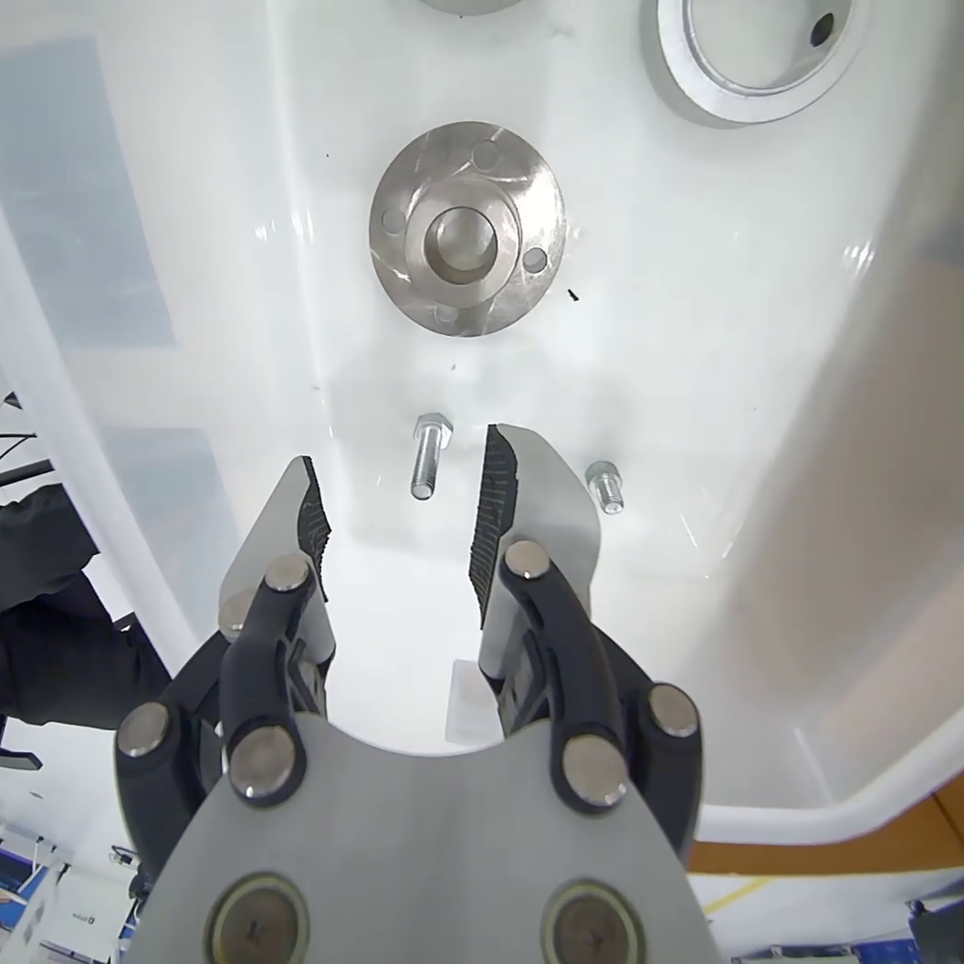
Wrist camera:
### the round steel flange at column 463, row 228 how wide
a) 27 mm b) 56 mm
b)

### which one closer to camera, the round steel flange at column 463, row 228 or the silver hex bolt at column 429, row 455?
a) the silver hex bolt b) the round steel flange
b)

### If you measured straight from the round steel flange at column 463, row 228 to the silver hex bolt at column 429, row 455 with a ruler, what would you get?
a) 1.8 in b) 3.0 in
b)

